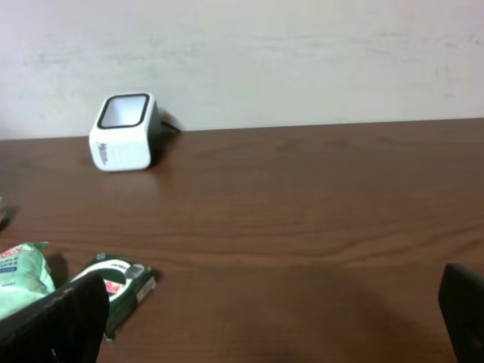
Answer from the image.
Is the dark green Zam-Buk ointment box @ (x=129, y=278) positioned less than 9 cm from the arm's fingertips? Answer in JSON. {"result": false}
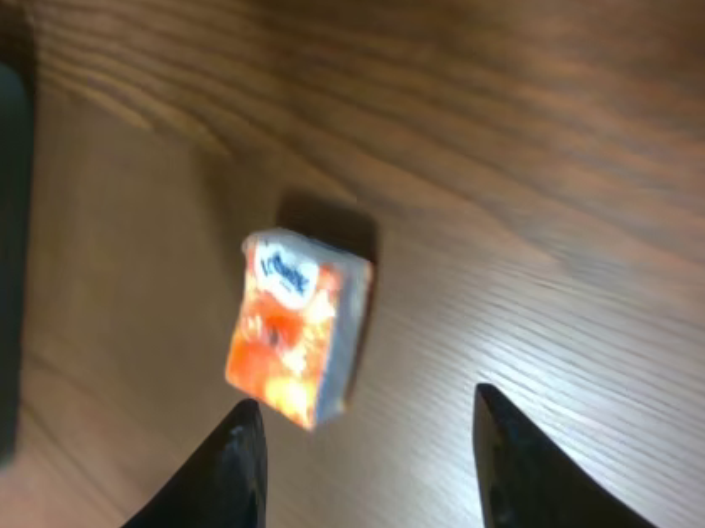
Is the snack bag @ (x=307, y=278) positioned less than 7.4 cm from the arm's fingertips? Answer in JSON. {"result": false}
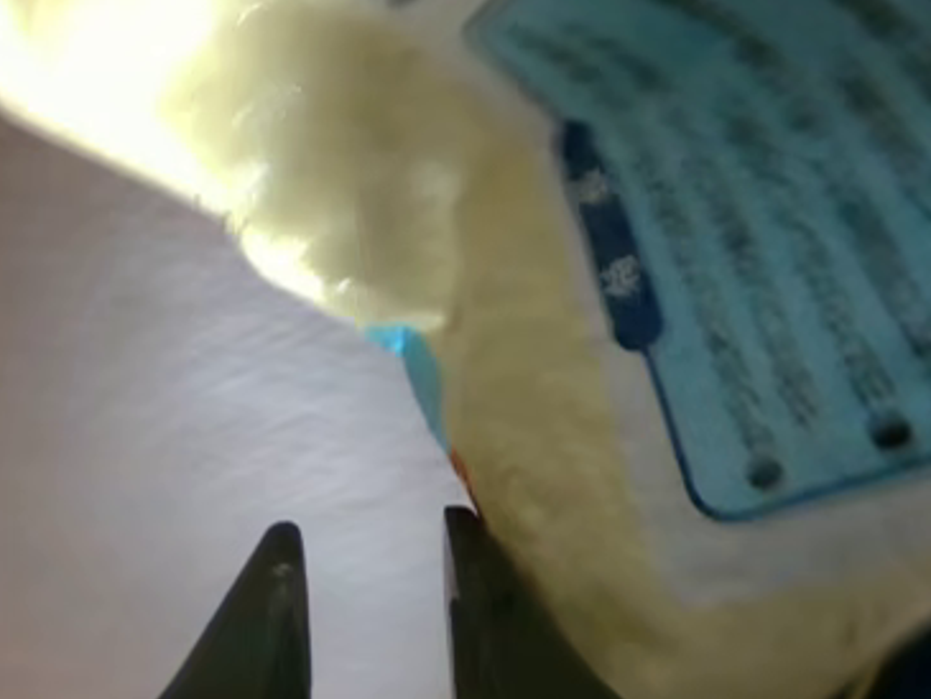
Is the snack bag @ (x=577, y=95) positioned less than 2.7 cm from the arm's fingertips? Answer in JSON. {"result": false}
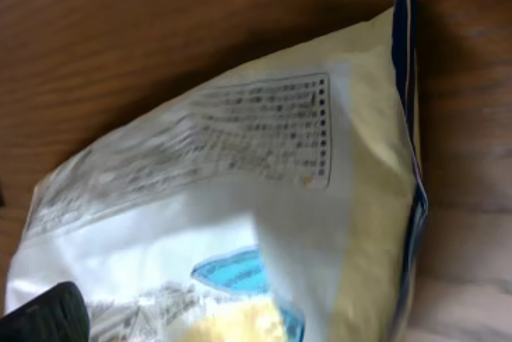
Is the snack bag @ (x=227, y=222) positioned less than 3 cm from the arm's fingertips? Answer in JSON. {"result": false}
